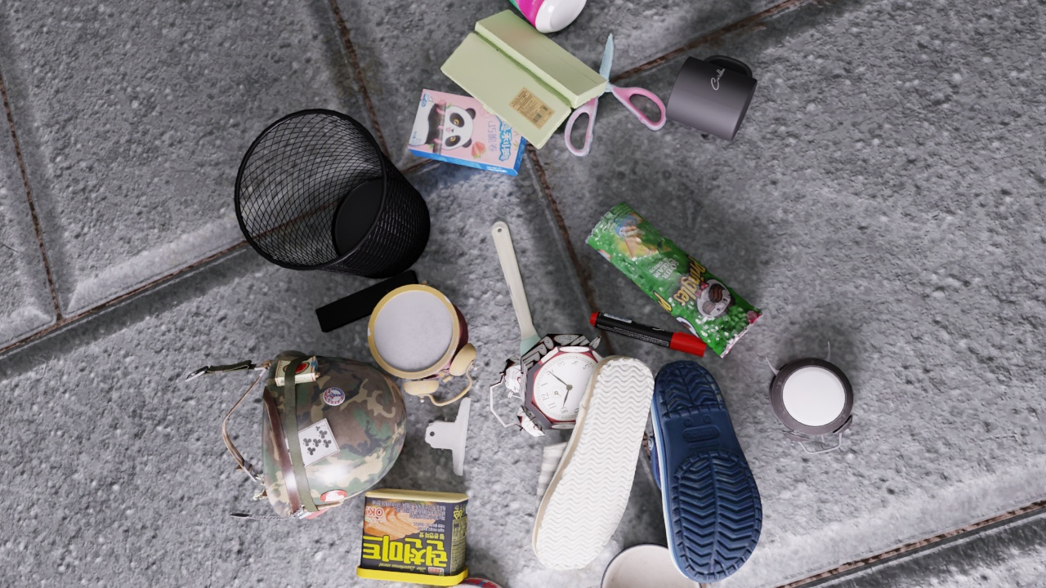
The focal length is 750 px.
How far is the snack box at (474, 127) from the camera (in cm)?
100.9
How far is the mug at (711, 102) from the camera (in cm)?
93.1
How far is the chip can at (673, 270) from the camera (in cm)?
91.1
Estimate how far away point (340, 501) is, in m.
0.975
